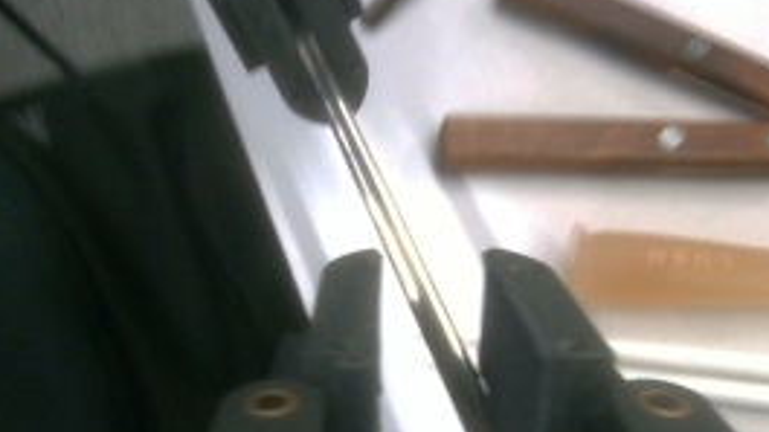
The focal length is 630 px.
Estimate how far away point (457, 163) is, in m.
0.177
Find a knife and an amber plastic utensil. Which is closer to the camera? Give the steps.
Knife: pixel (494, 143), depth ≈ 17.4 cm
Amber plastic utensil: pixel (636, 271), depth ≈ 15.1 cm
Comparison: 15.1 < 17.4
Closer: amber plastic utensil
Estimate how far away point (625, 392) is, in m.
0.073
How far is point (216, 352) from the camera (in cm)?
24.1
